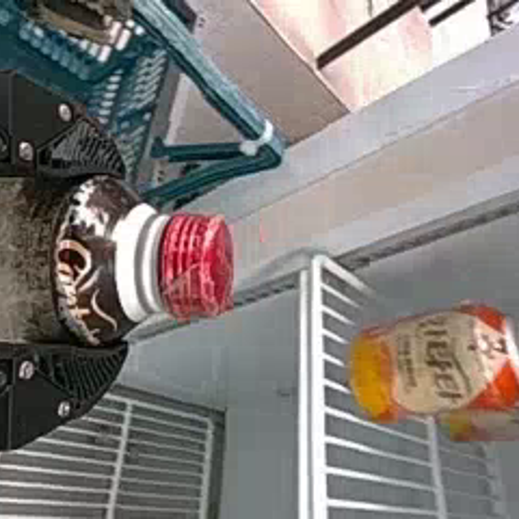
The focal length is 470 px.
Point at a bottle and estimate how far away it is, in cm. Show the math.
Pixel: (455, 360)
Endpoints: (458, 308), (470, 407)
Span in the image = √((470 − 458)² + (407 − 308)²) = 100 px
Real span ≈ 5.6 cm
Depth = focal length × real span ÷ span in the image = 470 × 5.6 ÷ 100 = 26.3 cm
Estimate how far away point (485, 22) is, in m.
3.890
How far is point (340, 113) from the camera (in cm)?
116.1
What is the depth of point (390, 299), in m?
0.400
